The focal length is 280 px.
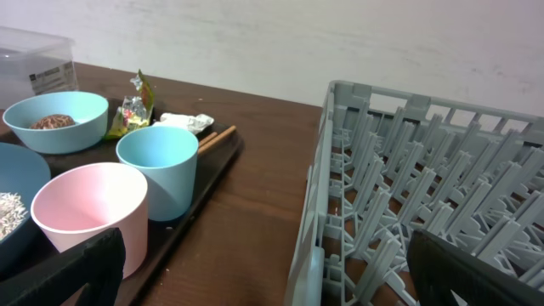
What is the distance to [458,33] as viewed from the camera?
49.1cm

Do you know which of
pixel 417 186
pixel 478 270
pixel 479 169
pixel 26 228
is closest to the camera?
pixel 478 270

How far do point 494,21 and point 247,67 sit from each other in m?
0.455

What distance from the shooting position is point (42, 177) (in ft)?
0.909

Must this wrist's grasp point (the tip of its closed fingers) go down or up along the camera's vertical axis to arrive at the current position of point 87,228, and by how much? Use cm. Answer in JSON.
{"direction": "down", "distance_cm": 2.9}

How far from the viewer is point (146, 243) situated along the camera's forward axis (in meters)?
0.248

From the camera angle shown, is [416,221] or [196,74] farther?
[196,74]

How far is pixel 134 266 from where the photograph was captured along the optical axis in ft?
0.285

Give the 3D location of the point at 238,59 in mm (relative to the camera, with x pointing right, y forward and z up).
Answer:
(-66, 592, 197)

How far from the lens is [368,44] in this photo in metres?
0.529

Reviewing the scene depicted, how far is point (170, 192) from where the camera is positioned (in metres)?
0.269

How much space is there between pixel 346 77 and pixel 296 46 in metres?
0.121

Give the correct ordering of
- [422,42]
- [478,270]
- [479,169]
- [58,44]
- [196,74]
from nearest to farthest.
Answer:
[478,270] < [479,169] < [58,44] < [422,42] < [196,74]

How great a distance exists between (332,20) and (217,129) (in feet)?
0.988

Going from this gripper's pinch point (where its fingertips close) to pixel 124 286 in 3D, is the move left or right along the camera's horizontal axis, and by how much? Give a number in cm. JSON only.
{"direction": "left", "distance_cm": 4.4}

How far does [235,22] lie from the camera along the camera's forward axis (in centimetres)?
55.3

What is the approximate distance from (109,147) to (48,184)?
0.643ft

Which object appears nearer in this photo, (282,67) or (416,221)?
(416,221)

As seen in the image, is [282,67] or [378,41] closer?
[378,41]

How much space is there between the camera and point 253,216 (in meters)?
0.324

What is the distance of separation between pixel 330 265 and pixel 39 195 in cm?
24.7

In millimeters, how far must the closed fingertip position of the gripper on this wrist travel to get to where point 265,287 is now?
183

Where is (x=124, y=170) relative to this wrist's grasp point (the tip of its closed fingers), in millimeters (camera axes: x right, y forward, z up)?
(-126, 145, 18)

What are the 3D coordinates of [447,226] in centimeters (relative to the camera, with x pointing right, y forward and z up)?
(20.3, 31.1, -8.5)

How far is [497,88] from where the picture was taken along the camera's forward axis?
0.524 metres

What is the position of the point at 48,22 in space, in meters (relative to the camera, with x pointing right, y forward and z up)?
(-0.506, 0.627, 0.296)

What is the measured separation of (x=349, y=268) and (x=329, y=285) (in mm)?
37
